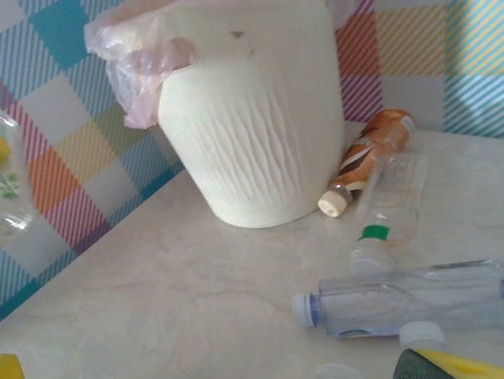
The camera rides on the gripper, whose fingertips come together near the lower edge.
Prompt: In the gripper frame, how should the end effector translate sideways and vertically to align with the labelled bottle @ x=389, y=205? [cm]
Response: 19.7cm to the right / 8.1cm down

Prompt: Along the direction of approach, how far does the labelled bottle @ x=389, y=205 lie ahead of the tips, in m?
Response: 0.304m

